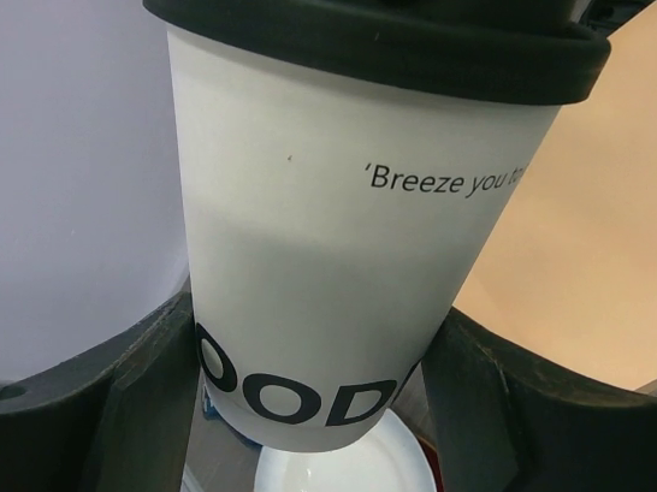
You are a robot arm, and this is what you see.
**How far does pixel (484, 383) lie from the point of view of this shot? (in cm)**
about 8.8 centimetres

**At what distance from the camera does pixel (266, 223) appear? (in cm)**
about 8.5 centimetres

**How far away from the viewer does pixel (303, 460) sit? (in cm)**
about 49.6 centimetres

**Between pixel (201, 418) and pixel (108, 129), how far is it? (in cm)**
about 39.9 centimetres

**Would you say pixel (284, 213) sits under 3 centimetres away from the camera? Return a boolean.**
false

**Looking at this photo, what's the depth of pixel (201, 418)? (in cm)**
about 63.1 centimetres

